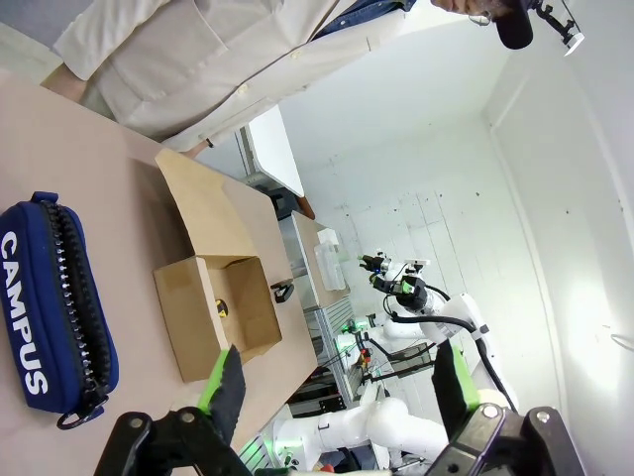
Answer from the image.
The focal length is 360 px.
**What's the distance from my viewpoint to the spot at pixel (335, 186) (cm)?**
About 342.2 cm.

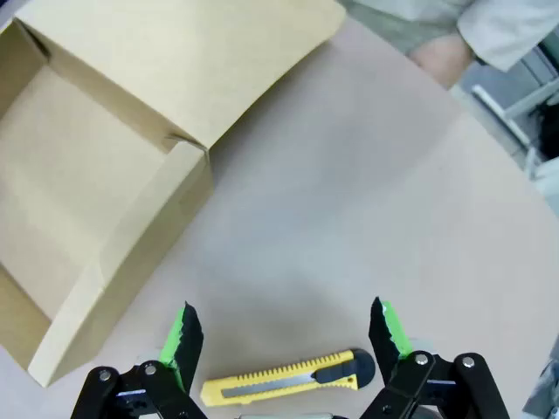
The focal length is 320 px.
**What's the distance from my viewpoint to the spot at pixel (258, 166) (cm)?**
About 26.6 cm.

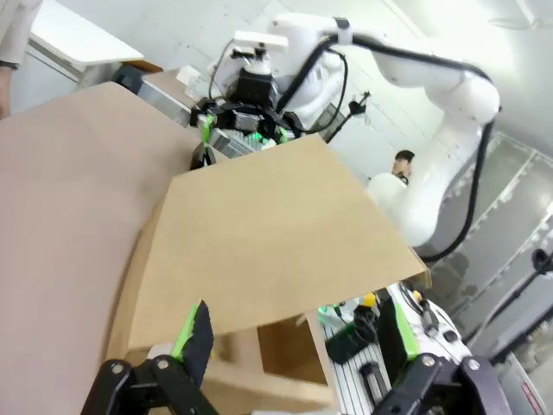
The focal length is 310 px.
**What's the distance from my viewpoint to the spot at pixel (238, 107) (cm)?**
About 41.6 cm.

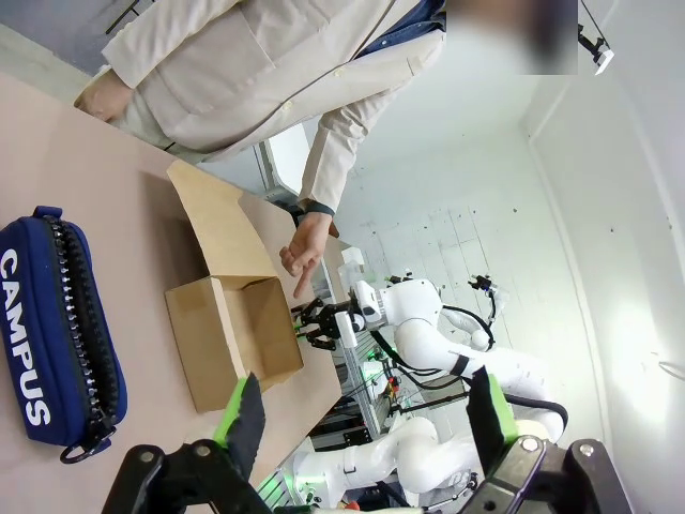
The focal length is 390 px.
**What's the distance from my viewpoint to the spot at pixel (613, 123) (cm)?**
About 176.5 cm.

